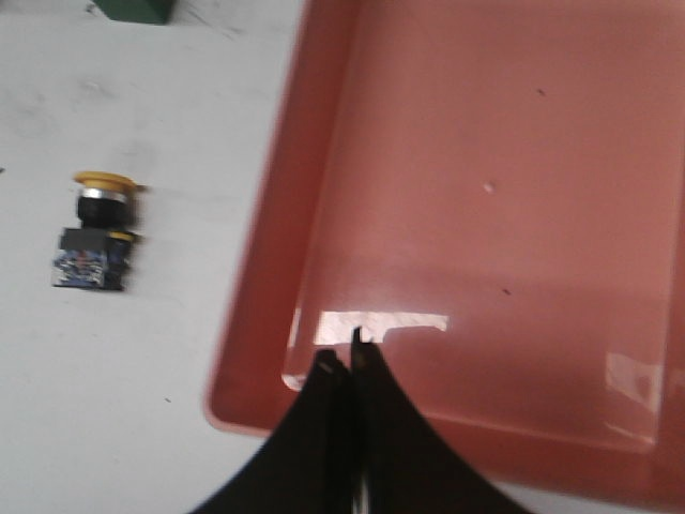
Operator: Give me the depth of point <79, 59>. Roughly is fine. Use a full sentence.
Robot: Relative to the camera, point <79, 59> sits at a depth of 40 centimeters.
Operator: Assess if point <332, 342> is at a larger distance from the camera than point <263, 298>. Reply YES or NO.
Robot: YES.
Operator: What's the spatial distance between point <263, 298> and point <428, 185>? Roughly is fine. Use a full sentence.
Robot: Point <263, 298> and point <428, 185> are 14 centimeters apart.
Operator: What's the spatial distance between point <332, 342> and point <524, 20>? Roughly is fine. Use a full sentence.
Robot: Point <332, 342> and point <524, 20> sit about 25 centimeters from each other.
